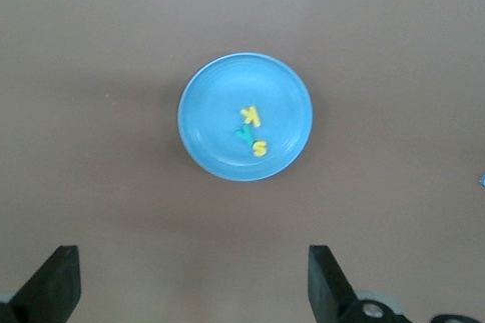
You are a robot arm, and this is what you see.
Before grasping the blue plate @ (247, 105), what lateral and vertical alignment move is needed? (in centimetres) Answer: It needs 5.1cm right and 2.7cm up.
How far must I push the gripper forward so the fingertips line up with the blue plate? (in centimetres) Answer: 43.3cm.
